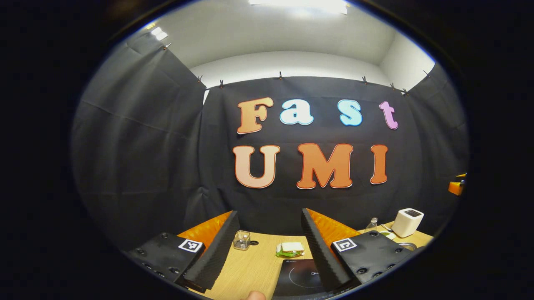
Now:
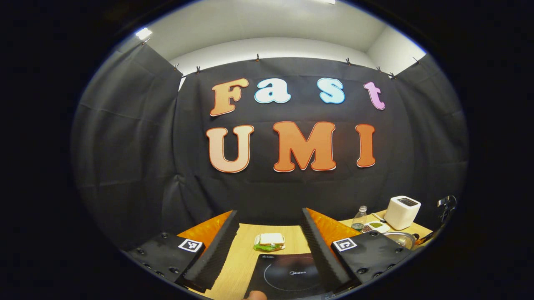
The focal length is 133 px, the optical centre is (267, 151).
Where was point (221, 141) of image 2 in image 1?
[248, 158]
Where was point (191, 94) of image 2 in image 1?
[216, 109]
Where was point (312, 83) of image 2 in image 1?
[333, 105]
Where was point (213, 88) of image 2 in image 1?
[239, 105]
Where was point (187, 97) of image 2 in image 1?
[213, 111]
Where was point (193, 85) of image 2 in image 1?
[217, 99]
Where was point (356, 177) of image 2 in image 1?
[369, 193]
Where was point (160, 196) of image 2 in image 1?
[184, 207]
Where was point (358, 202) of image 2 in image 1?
[370, 215]
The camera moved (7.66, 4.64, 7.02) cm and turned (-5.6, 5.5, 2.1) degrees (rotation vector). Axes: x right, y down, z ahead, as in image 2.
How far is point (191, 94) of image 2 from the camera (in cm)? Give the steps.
In image 1: (216, 109)
Lens distortion: too large to triangulate
Depth by eye: about 87.5 cm
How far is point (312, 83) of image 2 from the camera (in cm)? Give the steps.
In image 1: (333, 105)
Lens distortion: too large to triangulate
Depth by eye: about 75.1 cm
